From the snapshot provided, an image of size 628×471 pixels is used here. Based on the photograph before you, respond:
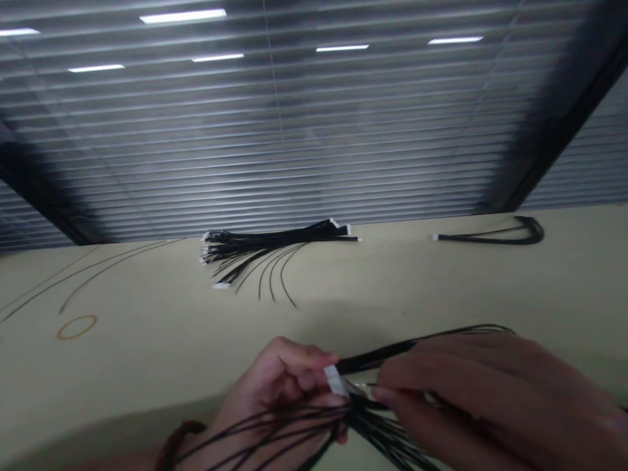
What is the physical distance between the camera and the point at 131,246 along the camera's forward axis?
1.440ft

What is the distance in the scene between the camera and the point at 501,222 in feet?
1.686

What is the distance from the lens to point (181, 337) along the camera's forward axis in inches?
9.56

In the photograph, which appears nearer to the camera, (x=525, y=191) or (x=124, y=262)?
(x=124, y=262)

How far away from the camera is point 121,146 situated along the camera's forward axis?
1.253ft

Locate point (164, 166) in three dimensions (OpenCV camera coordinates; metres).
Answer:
(-0.327, -0.200, 0.420)

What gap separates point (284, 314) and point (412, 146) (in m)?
0.503

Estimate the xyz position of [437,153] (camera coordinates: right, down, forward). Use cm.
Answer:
(26.6, -24.1, 49.6)

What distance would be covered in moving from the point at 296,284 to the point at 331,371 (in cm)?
20.3

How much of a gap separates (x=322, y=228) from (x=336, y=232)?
3.4 centimetres

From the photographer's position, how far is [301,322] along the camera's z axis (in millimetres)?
265

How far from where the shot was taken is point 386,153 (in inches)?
18.56

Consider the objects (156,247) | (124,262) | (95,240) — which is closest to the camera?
(124,262)

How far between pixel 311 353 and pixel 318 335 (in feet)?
0.419

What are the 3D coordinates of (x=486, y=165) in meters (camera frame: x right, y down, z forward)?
(0.400, -0.220, 0.545)

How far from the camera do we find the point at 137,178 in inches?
16.96

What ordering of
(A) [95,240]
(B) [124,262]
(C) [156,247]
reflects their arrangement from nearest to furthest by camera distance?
(B) [124,262], (C) [156,247], (A) [95,240]

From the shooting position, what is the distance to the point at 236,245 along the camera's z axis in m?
0.429

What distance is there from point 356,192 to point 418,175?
152 millimetres

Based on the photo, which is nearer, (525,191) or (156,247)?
(156,247)

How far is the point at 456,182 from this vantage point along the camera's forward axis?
56.4 centimetres

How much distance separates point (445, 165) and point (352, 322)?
510mm

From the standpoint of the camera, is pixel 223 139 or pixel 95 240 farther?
pixel 95 240
